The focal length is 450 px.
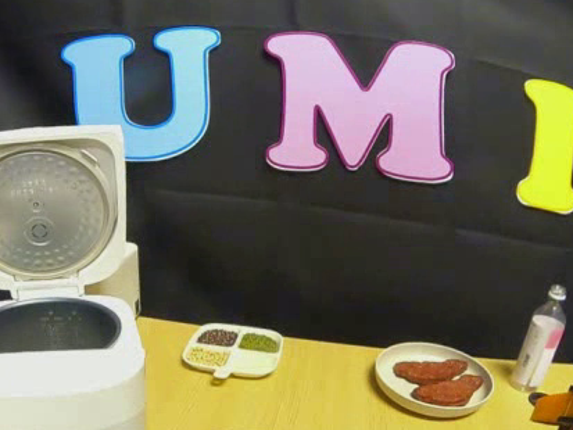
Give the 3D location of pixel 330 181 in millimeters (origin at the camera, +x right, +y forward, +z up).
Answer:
(86, 842, 74)

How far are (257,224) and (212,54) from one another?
15.14 inches

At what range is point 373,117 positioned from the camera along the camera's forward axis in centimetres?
81.9

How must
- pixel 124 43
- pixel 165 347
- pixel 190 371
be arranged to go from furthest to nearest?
pixel 124 43 → pixel 165 347 → pixel 190 371

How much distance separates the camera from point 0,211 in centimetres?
49.4

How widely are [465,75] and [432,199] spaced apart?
291 millimetres

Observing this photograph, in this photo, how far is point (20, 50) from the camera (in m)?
0.805

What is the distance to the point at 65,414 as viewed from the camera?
0.294 metres

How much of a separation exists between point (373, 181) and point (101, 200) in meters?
0.505

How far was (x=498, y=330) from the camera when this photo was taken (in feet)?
2.829

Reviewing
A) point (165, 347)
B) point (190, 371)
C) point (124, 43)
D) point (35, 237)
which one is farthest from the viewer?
point (124, 43)

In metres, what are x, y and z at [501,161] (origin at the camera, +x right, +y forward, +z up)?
(0.443, 0.821, 0.137)

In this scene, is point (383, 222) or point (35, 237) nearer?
point (35, 237)

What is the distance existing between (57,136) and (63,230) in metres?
0.152

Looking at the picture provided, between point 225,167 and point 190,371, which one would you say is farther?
point 225,167

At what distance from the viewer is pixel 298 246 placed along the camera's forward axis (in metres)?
0.857

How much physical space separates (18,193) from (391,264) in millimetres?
671

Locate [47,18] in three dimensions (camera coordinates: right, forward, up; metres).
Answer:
(-0.468, 0.792, 0.522)

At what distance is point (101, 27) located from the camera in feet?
2.622

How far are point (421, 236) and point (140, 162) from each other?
572mm

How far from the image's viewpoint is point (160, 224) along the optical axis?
2.811 feet

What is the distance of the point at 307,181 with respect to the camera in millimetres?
843
